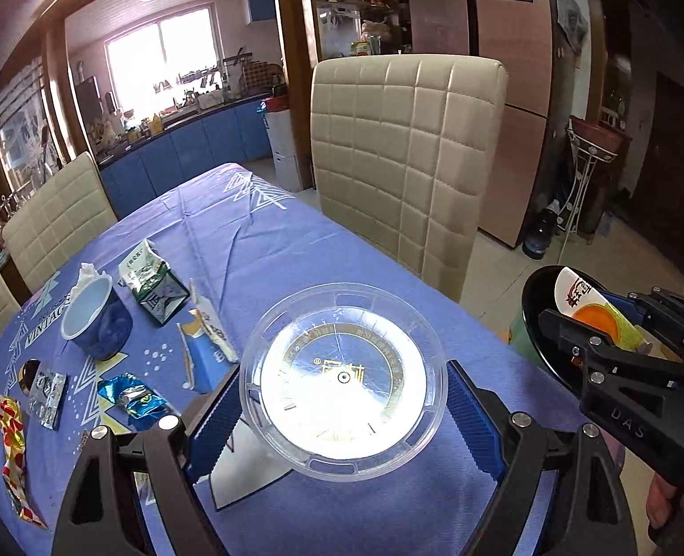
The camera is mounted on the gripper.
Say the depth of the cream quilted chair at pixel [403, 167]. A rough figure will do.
16 inches.
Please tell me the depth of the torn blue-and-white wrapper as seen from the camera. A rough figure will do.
7 inches.
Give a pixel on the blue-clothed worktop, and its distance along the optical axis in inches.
[265, 238], 12 inches
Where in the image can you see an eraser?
Not in this picture.
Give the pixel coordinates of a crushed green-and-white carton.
[151, 285]
